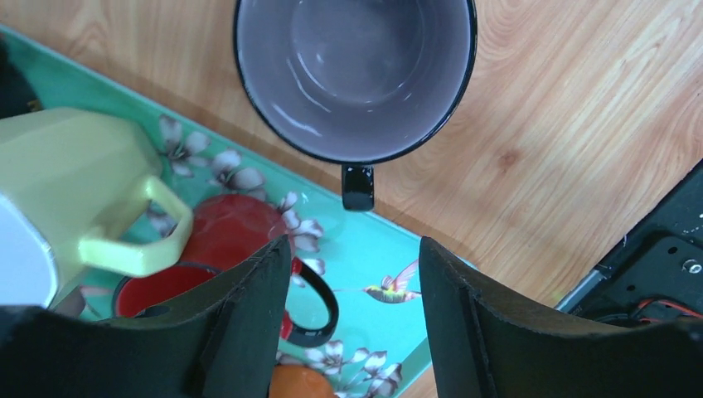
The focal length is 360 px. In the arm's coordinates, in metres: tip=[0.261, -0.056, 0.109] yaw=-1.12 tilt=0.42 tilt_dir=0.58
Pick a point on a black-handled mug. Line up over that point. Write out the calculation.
Black-handled mug: pixel (355, 86)
Going straight down, the gripper lands at: (358, 212)
Gap right in the image: about -0.006 m
Gap up in the image: about 0.049 m
Image right, in the arm's axes = (cos(yaw), sin(yaw)) = (cos(-1.12), sin(-1.12)) = (0.436, -0.900)
Image up, in the arm's axes = (-sin(yaw), cos(yaw)) = (0.900, 0.436)
Move = gap right * image right + gap up * image up = -0.006 * (0.436, -0.900) + 0.049 * (0.900, 0.436) = (0.041, 0.027) m
New position = tip + move = (0.261, -0.056) + (0.041, 0.027) = (0.302, -0.029) m
Distance to move = sqrt(0.041^2 + 0.027^2) = 0.049 m
Lined up already (within 0.02 m)? 0.049 >= 0.02, so no
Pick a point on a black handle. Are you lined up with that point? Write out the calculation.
Black handle: pixel (357, 174)
Going straight down, the gripper lands at: (358, 212)
Gap right in the image: about -0.001 m
Gap up in the image: about 0.019 m
Image right, in the arm's axes = (cos(yaw), sin(yaw)) = (cos(-1.12), sin(-1.12)) = (0.436, -0.900)
Image up, in the arm's axes = (-sin(yaw), cos(yaw)) = (0.900, 0.436)
Move = gap right * image right + gap up * image up = -0.001 * (0.436, -0.900) + 0.019 * (0.900, 0.436) = (0.017, 0.009) m
New position = tip + move = (0.261, -0.056) + (0.017, 0.009) = (0.278, -0.047) m
Distance to move = sqrt(0.017^2 + 0.009^2) = 0.019 m
Lined up (within 0.02 m)? 0.019 < 0.02, so yes
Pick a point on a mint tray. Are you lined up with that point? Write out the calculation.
Mint tray: pixel (355, 246)
Going straight down, the gripper lands at: (358, 212)
Gap right in the image: about -0.006 m
Gap up in the image: about -0.070 m
Image right, in the arm's axes = (cos(yaw), sin(yaw)) = (cos(-1.12), sin(-1.12)) = (0.436, -0.900)
Image up, in the arm's axes = (-sin(yaw), cos(yaw)) = (0.900, 0.436)
Move = gap right * image right + gap up * image up = -0.006 * (0.436, -0.900) + (-0.070) * (0.900, 0.436) = (-0.066, -0.025) m
New position = tip + move = (0.261, -0.056) + (-0.066, -0.025) = (0.195, -0.081) m
Distance to move = sqrt((-0.066)^2 + (-0.025)^2) = 0.071 m
Lined up (within 0.02 m)? 0.071 >= 0.02, so no
